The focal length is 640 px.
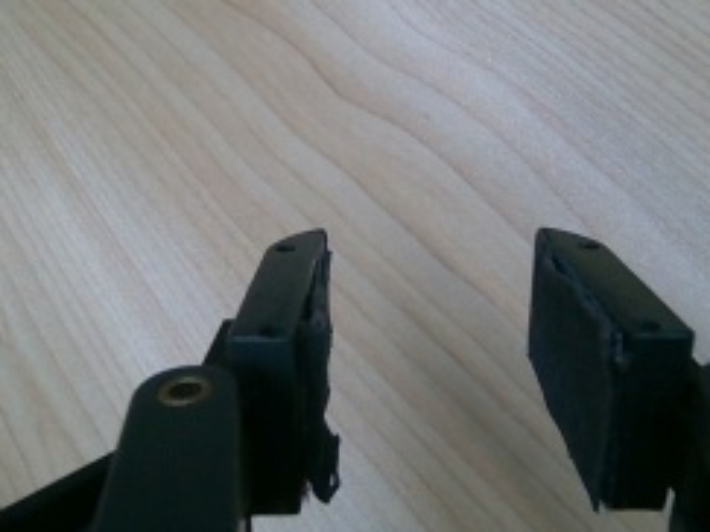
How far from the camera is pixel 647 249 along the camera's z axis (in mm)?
143

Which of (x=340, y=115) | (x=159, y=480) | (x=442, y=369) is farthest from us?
(x=340, y=115)

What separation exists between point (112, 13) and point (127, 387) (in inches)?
4.33

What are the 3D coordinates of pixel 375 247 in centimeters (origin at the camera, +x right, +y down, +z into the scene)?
(0.5, -0.5, 15.5)

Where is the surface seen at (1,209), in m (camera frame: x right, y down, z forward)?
(-0.098, -0.016, 0.178)

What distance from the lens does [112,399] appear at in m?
0.158

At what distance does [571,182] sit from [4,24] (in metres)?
0.174

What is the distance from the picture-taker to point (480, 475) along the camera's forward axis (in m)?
0.139

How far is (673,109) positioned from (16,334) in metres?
0.175

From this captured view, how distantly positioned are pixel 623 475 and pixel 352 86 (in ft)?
0.402

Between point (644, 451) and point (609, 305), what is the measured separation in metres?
0.017

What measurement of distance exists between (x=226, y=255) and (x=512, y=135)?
3.07 inches

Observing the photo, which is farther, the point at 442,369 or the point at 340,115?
the point at 340,115

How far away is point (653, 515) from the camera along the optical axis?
0.130 metres

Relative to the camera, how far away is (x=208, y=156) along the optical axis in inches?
6.69

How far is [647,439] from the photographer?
0.072m

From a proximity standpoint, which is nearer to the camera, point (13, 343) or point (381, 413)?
point (381, 413)

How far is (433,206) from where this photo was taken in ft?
0.509

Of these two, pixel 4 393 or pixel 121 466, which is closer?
pixel 121 466

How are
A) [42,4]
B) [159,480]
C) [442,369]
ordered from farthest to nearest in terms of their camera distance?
[42,4]
[442,369]
[159,480]

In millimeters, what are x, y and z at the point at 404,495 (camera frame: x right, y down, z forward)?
(11, 50, 141)

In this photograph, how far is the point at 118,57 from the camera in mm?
183

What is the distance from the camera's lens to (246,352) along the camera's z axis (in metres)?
0.072
